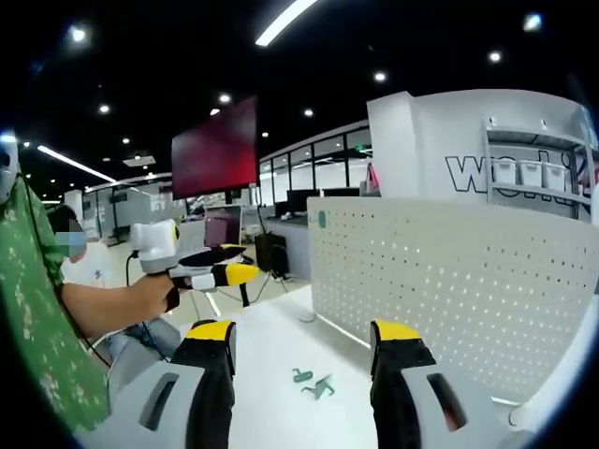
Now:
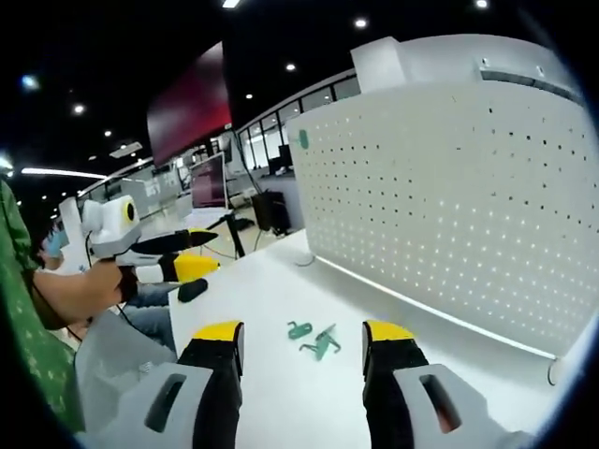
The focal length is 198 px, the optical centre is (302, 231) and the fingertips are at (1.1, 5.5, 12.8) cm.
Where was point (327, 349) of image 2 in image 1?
[324, 392]
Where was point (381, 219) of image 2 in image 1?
[378, 286]
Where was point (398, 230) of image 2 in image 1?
[391, 297]
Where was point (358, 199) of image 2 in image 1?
[361, 272]
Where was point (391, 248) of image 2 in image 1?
[384, 311]
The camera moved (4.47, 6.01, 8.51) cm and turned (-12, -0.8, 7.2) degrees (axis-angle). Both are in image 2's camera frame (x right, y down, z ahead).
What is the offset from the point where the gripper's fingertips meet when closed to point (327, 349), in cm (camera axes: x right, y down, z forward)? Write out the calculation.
Same point in image 1: (324, 392)
Lens distortion: too large to triangulate
Estimated depth ≈ 27.8 cm
Right of the camera ≈ 4.0 cm
Down from the camera ≈ 19.1 cm
Offset = (right, down, depth) - fingertips = (4.0, 19.1, 27.8) - (1.1, 5.5, 12.8) = (2.9, 13.6, 15.0) cm
Between the fingers? no
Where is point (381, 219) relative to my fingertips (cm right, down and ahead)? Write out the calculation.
Same point in image 1: (378, 286)
Lens distortion: too large to triangulate
Estimated depth ≈ 32.3 cm
Right of the camera ≈ 13.6 cm
Down from the camera ≈ -2.1 cm
Offset = (right, down, depth) - fingertips = (13.6, -2.1, 32.3) - (1.1, 5.5, 12.8) = (12.5, -7.6, 19.5) cm
Between the fingers? no
